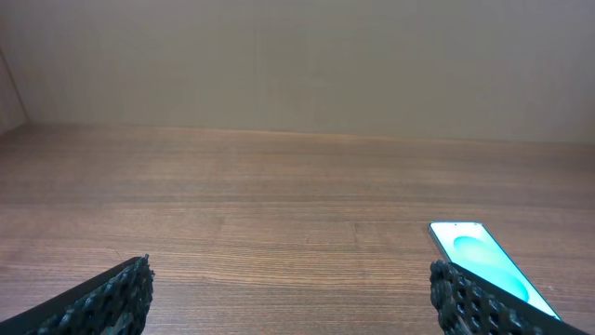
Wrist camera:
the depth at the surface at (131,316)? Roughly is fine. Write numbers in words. Eight centimetres
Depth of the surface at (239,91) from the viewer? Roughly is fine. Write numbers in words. Fifty-nine centimetres
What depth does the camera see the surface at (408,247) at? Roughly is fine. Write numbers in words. Thirty-five centimetres
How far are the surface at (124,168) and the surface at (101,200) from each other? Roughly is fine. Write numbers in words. Nine centimetres
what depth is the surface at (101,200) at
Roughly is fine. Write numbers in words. Forty centimetres
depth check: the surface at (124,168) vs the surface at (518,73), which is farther The surface at (518,73)
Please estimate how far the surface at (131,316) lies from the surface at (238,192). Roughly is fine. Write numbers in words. Thirty-five centimetres
